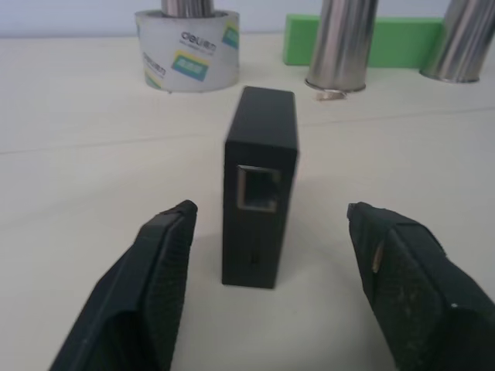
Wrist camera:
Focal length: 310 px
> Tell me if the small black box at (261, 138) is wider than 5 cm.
nope
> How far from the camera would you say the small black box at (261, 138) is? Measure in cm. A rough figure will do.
8
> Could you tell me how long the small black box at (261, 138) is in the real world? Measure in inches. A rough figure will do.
3
